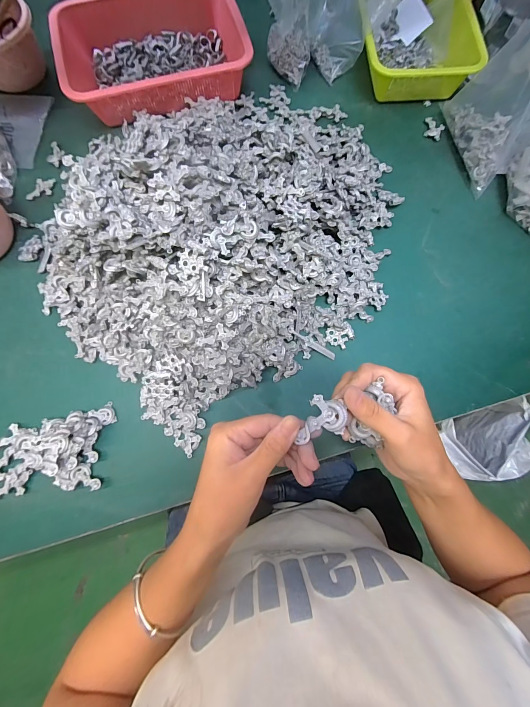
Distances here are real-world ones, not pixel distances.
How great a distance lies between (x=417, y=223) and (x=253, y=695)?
554 millimetres

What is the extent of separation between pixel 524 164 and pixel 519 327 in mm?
261

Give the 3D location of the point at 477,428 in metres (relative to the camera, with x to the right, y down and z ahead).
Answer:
(0.609, 0.209, 0.863)

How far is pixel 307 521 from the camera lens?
0.367m

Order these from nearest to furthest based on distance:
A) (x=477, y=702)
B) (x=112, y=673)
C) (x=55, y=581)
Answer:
1. (x=477, y=702)
2. (x=112, y=673)
3. (x=55, y=581)

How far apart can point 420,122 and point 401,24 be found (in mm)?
228

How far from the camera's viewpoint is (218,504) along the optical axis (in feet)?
0.746

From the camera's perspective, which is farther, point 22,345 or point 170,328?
point 22,345

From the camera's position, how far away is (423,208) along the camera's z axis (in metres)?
0.482

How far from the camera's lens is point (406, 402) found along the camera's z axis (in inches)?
9.48

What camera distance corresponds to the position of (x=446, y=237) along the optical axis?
0.464m

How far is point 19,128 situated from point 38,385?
474mm

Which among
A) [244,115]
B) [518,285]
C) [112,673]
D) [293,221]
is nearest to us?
[112,673]

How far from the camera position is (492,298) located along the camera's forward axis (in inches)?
17.30

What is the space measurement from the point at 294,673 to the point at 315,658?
0.56 inches

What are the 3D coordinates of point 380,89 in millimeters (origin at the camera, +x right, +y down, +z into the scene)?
(210, -478, 505)

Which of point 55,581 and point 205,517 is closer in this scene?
point 205,517

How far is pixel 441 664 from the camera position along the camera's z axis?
18.7 cm

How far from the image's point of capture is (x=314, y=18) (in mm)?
488

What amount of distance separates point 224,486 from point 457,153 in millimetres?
638

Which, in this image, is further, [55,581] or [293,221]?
[55,581]

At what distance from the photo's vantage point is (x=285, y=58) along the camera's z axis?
52.4 centimetres

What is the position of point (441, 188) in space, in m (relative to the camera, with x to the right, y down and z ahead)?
(0.307, -0.286, 0.492)
